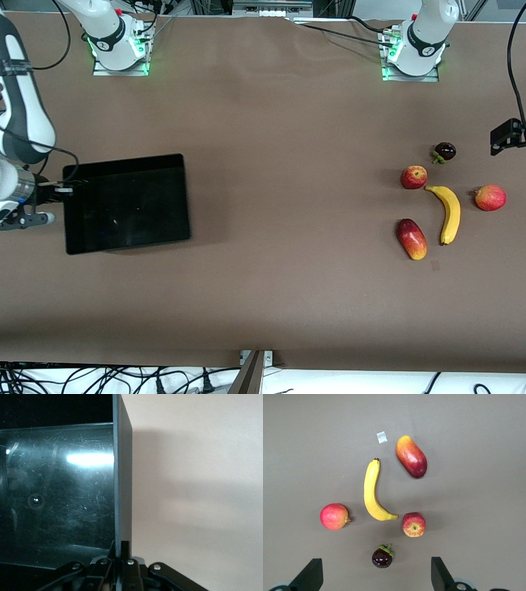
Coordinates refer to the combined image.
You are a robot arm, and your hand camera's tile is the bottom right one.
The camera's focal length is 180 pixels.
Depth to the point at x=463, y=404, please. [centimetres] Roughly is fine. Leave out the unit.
51
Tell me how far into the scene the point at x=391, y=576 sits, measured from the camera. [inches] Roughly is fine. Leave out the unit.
24
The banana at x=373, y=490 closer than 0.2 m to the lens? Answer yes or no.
no
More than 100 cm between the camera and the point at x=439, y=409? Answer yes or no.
no
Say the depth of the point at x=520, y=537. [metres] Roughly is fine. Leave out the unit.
0.57
